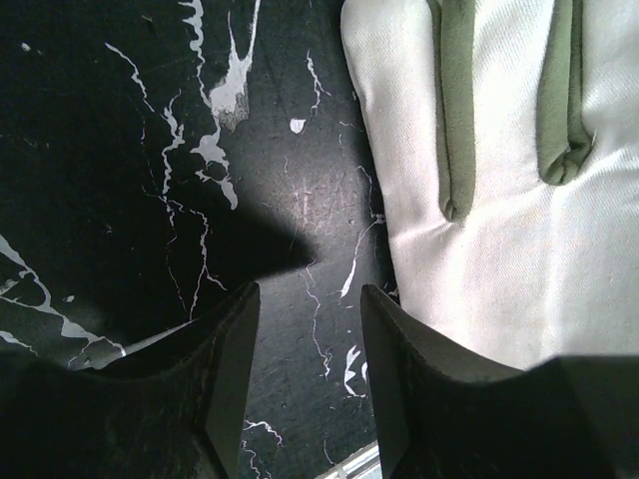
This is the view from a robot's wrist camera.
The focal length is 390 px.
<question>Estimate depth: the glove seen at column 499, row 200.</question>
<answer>178 mm</answer>
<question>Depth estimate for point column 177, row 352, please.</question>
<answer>81 mm</answer>
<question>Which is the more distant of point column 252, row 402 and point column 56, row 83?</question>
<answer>point column 252, row 402</answer>
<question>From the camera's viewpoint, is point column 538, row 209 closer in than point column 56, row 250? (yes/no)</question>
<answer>no</answer>
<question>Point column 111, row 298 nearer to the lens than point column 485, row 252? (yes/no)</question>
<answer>yes</answer>
